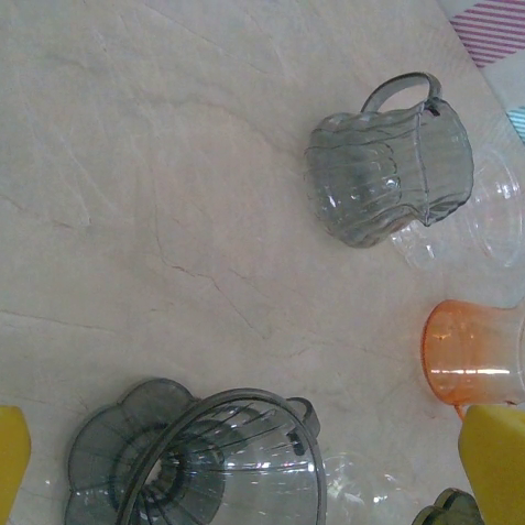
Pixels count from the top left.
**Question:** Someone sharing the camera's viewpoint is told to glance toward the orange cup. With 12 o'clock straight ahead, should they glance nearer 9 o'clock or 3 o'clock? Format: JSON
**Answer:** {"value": "3 o'clock"}

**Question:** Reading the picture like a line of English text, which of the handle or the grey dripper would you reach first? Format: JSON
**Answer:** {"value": "the grey dripper"}

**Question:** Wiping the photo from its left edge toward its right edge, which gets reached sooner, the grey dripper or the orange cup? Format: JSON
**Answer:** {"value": "the grey dripper"}

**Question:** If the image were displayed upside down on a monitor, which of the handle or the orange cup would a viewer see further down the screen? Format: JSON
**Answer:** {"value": "the handle"}

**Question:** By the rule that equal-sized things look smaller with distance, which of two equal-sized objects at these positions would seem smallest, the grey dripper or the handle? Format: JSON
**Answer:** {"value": "the handle"}

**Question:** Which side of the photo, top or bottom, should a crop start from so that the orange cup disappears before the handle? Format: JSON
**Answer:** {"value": "bottom"}

